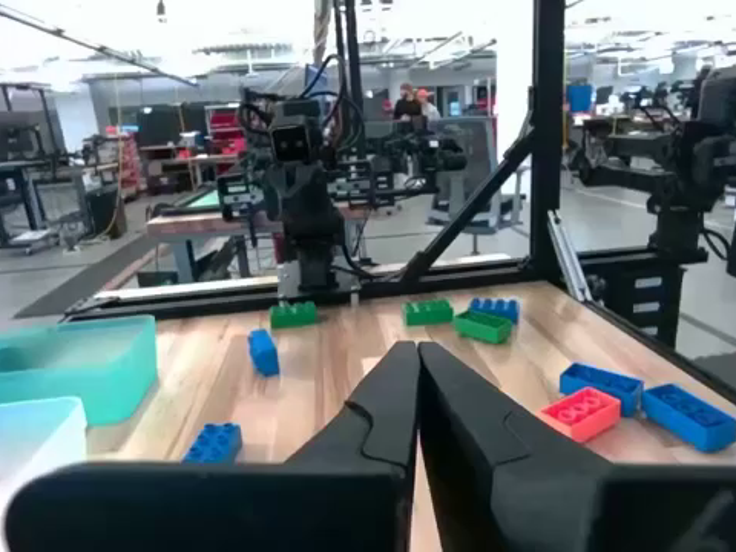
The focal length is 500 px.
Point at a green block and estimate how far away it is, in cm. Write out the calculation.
Location: (483, 327)
Opposite edges: (454, 319), (509, 333)
Span in the image = √((509 − 454)² + (333 − 319)²) = 57 px
Actual span ≈ 6.8 cm
Depth = focal length × actual span ÷ span in the image = 500 × 6.8 ÷ 57 = 59.6 cm
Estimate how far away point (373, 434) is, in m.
0.066
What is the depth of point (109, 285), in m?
3.772
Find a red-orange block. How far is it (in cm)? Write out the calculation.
Location: (581, 414)
Opposite edges: (572, 394), (593, 436)
Span in the image = √((593 − 572)² + (436 − 394)²) = 47 px
Actual span ≈ 3.6 cm
Depth = focal length × actual span ÷ span in the image = 500 × 3.6 ÷ 47 = 38.3 cm
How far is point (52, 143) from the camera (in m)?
4.735
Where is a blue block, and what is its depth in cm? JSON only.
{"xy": [676, 411], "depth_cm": 38.6}
